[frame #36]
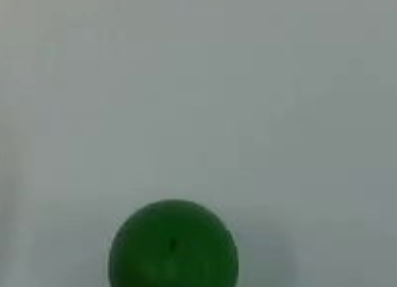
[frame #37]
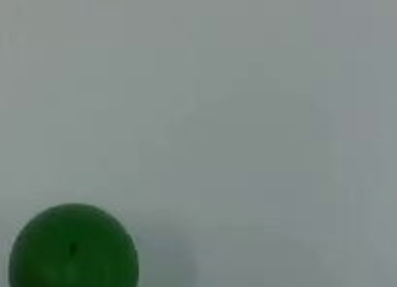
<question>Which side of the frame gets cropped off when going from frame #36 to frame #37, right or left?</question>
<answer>left</answer>
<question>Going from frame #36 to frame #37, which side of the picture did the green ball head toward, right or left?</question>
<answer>left</answer>
